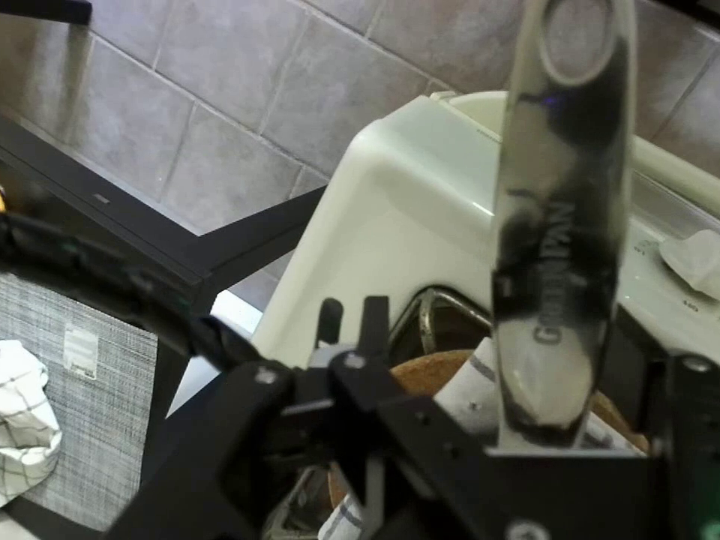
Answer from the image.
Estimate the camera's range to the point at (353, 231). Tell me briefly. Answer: It's about 315 millimetres away.
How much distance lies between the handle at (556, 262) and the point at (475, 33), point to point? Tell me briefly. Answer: Somewhere around 1151 millimetres.
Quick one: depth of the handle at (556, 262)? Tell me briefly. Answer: I'd say 129 millimetres.
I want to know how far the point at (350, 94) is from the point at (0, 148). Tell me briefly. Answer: Close to 790 millimetres.
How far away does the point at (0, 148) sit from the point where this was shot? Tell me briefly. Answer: Around 635 millimetres.
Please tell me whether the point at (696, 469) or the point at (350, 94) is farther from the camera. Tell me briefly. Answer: I'd go with the point at (350, 94).
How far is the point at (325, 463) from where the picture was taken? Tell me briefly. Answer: I'd estimate 120 millimetres.
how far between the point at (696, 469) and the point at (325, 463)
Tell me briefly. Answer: Estimated: 71 millimetres.
